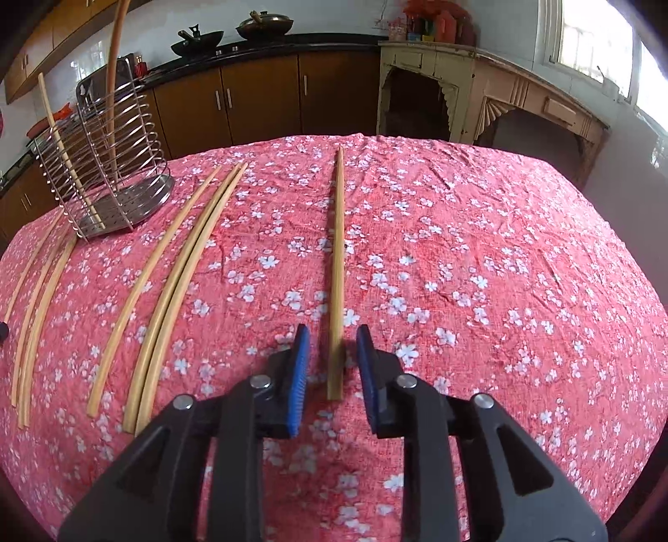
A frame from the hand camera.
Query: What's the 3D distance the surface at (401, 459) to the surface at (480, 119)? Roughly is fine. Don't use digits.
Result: Seventy-one centimetres
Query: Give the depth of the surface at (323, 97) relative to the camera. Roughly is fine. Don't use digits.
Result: One hundred seven centimetres
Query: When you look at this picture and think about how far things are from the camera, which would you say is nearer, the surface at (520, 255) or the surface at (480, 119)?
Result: The surface at (520, 255)
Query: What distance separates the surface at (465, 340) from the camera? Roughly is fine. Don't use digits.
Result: Thirteen centimetres
